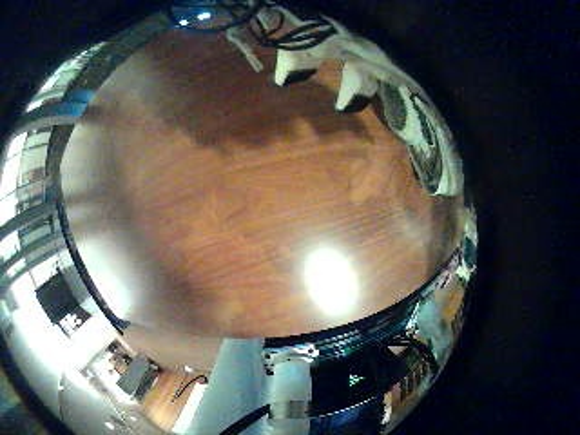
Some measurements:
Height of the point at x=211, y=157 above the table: 0.0 inches
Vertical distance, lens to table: 4.7 inches
